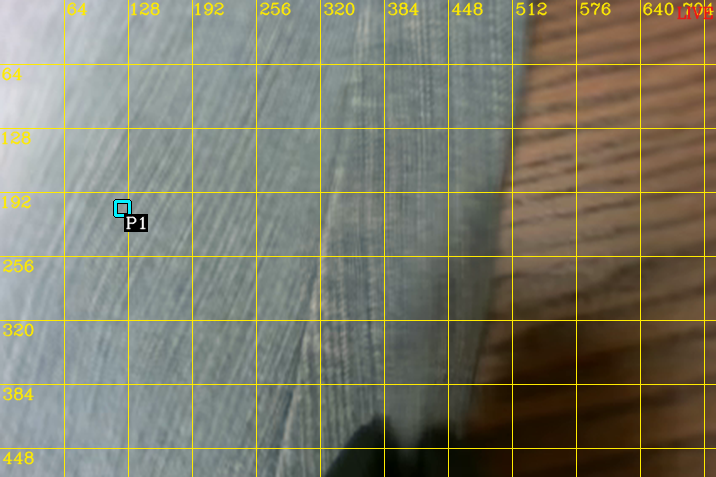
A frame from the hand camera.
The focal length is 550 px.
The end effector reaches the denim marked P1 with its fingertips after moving 6.1 centimeters to the left, 3.1 centimeters up and 3.9 centimeters forward.
